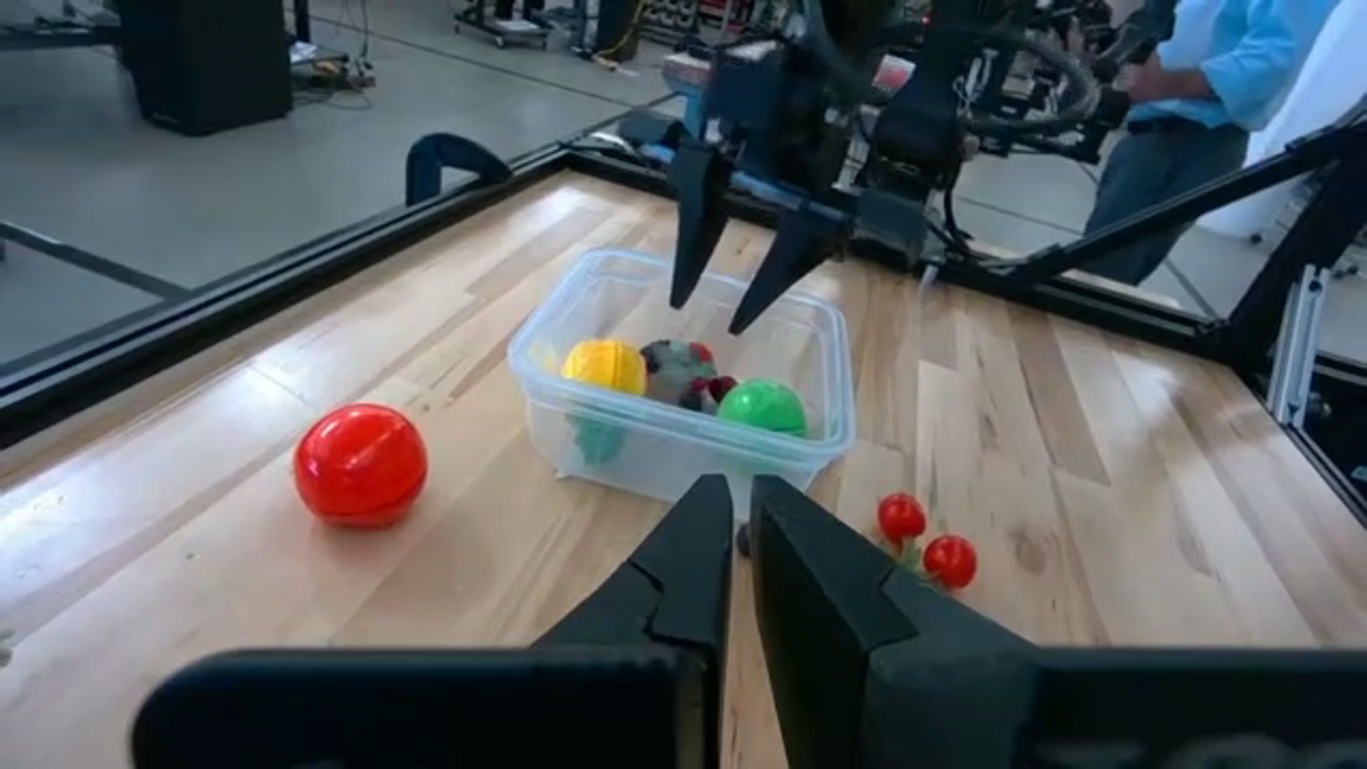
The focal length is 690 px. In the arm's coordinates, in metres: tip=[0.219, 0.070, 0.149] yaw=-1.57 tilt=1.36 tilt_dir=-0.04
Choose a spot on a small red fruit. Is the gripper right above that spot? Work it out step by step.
Small red fruit: pixel (951, 556)
Where the gripper would land: below the image
Error right in the image ~ 0.150 m
Error up in the image ~ 0.166 m
Image right, in the arm's axes = (cos(yaw), sin(yaw)) = (cos(-1.57), sin(-1.57)) = (0.001, -1.000)
Image up, in the arm's axes = (-sin(yaw), cos(yaw)) = (1.000, 0.001)
Move = error right * image right + error up * image up = 0.150 * (0.001, -1.000) + 0.166 * (1.000, 0.001) = (0.166, -0.150) m
Goal = tip + move = (0.219, 0.070) + (0.166, -0.150) = (0.385, -0.080) m
Distance to move = sqrt(0.166**2 + (-0.150)**2) = 0.224 m
Lined up (within 0.02 m)? 0.224 >= 0.02, so no
